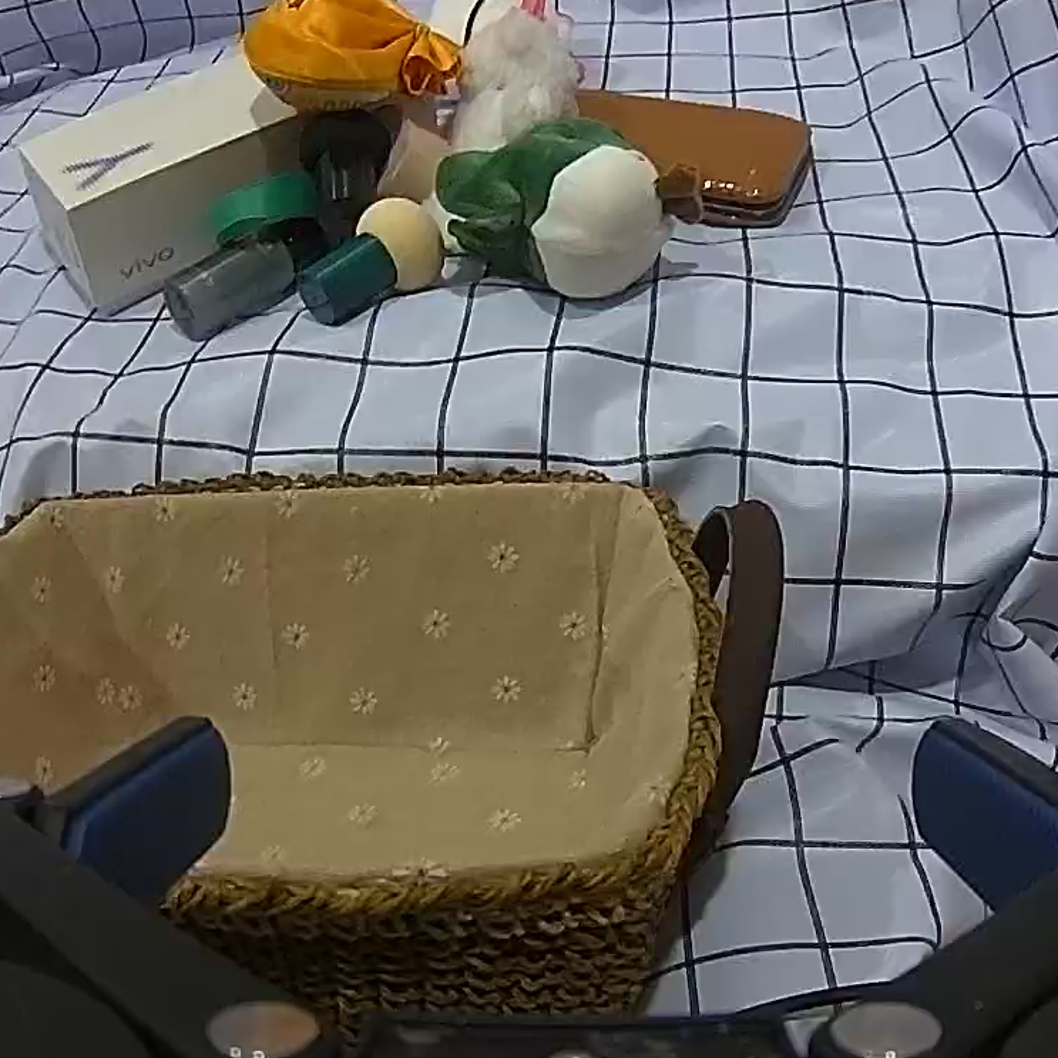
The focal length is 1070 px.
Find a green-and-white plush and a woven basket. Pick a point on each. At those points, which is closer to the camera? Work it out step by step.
Green-and-white plush: at (570, 201), depth ≈ 35.7 cm
Woven basket: at (413, 934), depth ≈ 19.1 cm
Comparison: 19.1 < 35.7
Answer: woven basket
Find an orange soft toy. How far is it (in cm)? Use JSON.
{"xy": [342, 51], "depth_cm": 39.4}
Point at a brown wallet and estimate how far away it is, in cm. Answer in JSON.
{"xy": [726, 158], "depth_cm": 44.7}
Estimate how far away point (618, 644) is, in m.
0.328
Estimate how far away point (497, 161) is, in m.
0.372
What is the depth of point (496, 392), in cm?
36.0
